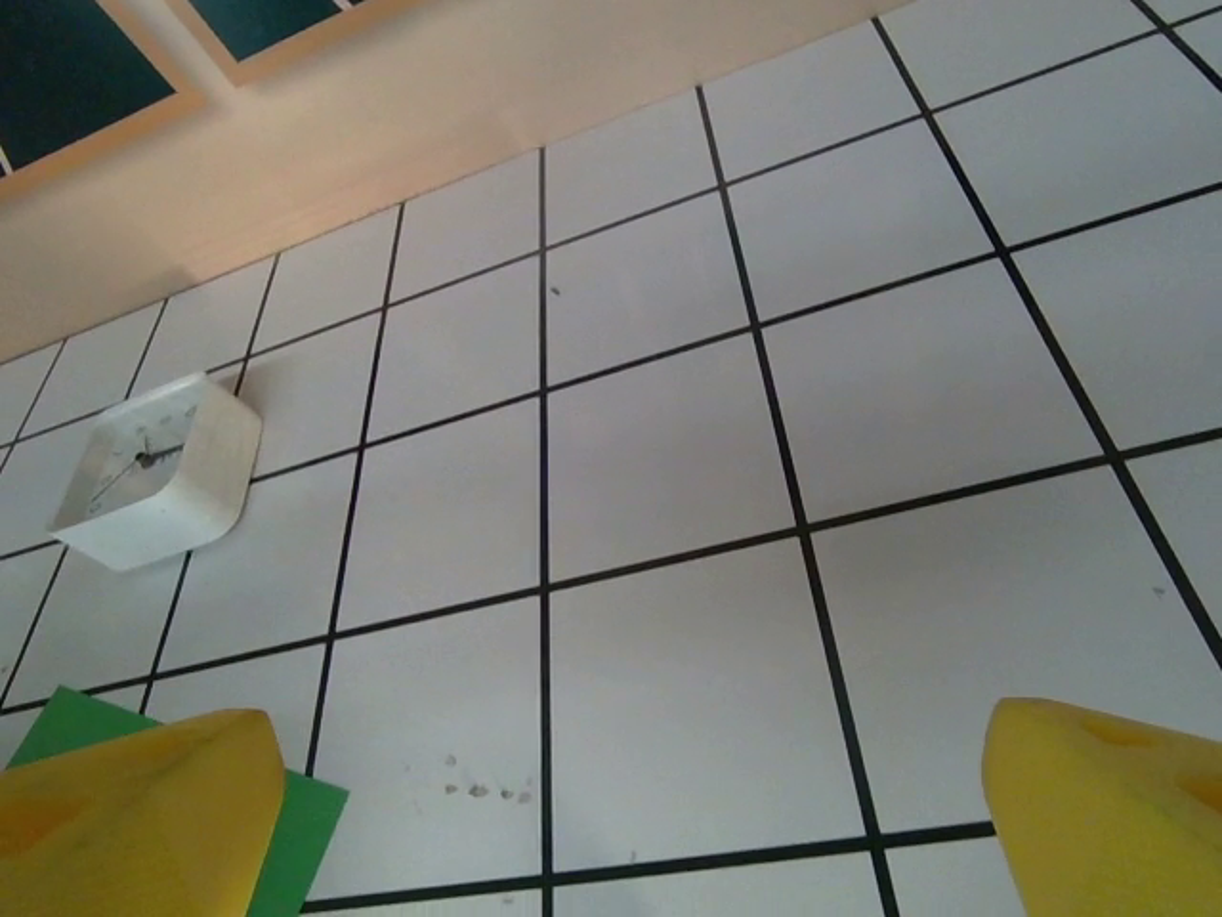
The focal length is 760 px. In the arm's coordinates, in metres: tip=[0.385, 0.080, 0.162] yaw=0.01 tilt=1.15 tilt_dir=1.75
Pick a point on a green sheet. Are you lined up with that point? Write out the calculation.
Green sheet: pixel (312, 820)
Where the gripper would land if it went straight down: (823, 902)
Gap right in the image ≈ -0.179 m
Gap up in the image ≈ 0.036 m
Image right, in the arm's axes = (cos(yaw), sin(yaw)) = (cos(0.01), sin(0.01)) = (1.000, 0.010)
Image up, in the arm's axes = (-sin(yaw), cos(yaw)) = (-0.010, 1.000)
Move = gap right * image right + gap up * image up = -0.179 * (1.000, 0.010) + 0.036 * (-0.010, 1.000) = (-0.179, 0.034) m
New position = tip + move = (0.385, 0.080) + (-0.179, 0.034) = (0.206, 0.114) m
Distance to move = sqrt((-0.179)^2 + 0.034^2) = 0.182 m
Lined up (within 0.02 m)? 0.182 >= 0.02, so no
